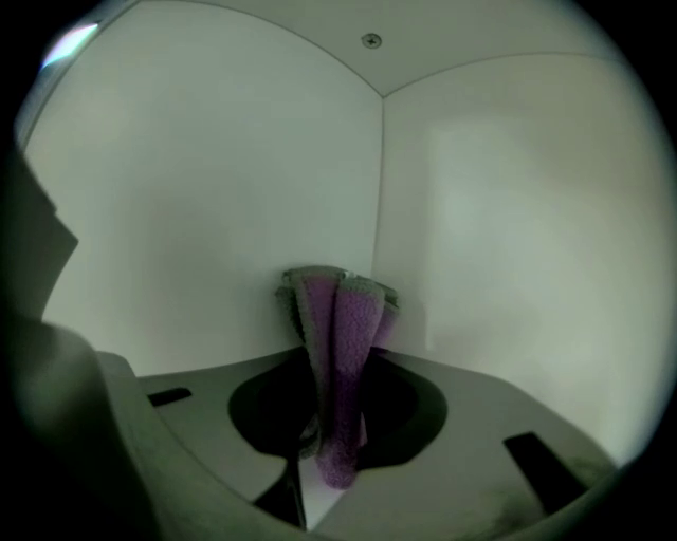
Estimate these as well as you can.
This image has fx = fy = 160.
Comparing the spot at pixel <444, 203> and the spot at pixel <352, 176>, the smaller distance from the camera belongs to the spot at pixel <444, 203>.
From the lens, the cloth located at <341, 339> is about 8 cm away.
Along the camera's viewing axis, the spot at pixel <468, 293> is 8 cm out.
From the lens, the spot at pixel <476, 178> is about 7 cm away.
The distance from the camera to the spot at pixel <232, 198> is 6 cm.
